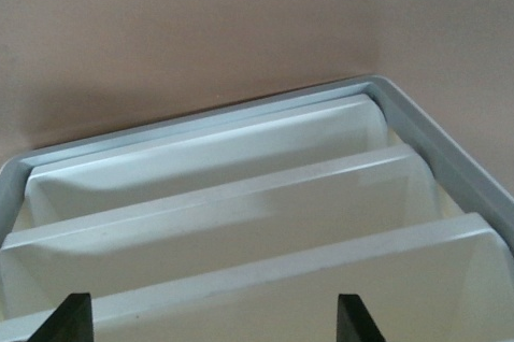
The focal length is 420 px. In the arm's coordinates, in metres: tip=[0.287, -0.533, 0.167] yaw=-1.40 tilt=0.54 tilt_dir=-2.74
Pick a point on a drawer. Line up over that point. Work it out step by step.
Drawer: at (248, 274)
Spot straight below the gripper: (194, 114)
Gap right in the picture ≈ 0.017 m
Gap up in the picture ≈ -0.006 m
Picture right, in the arm's axes = (cos(yaw), sin(yaw)) = (cos(-1.40), sin(-1.40)) = (0.170, -0.985)
Picture up, in the arm's axes = (-sin(yaw), cos(yaw)) = (0.985, 0.170)
Move = gap right × picture right + gap up × picture up = 0.017 × (0.170, -0.985) + (-0.006) × (0.985, 0.170) = (-0.003, -0.018) m
New position = tip + move = (0.287, -0.533) + (-0.003, -0.018) = (0.284, -0.551) m
Distance to move = √((-0.003)² + (-0.018)²) = 0.018 m
Lined up to begin with (within 0.02 m)? 0.018 < 0.02, so yes
